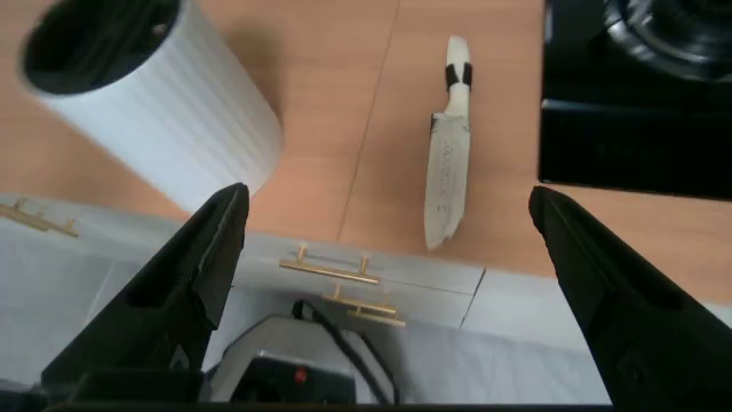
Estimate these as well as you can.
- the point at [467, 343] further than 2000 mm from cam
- no
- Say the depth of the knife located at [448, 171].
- 411 mm
